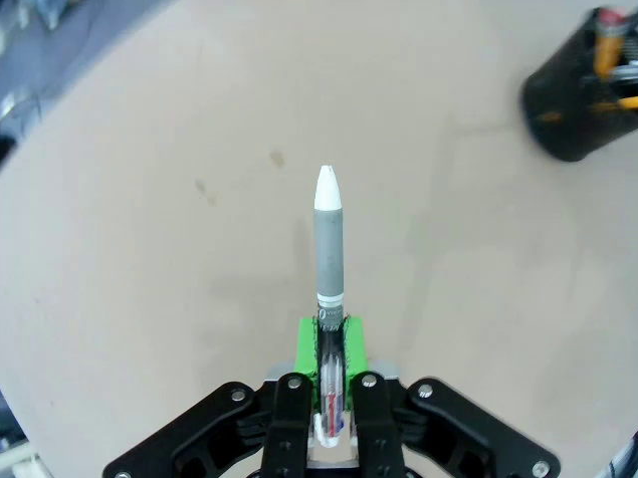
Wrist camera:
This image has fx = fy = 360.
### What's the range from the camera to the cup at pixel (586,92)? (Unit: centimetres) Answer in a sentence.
In this image, the depth of the cup at pixel (586,92) is roughly 16.0 cm.

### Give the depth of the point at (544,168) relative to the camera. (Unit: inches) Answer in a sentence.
In this image, the depth of the point at (544,168) is roughly 9.3 in.

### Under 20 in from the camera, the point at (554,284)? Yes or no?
Yes

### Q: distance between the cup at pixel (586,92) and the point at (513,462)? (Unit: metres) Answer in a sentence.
The 3D distance between the cup at pixel (586,92) and the point at (513,462) comes to 0.201 m.

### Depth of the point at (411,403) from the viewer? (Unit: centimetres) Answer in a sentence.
Seen from the camera, the point at (411,403) lies at a depth of 9.5 cm.

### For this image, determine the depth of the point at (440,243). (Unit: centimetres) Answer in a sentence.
The estimated depth of the point at (440,243) from the camera is 23.8 cm.

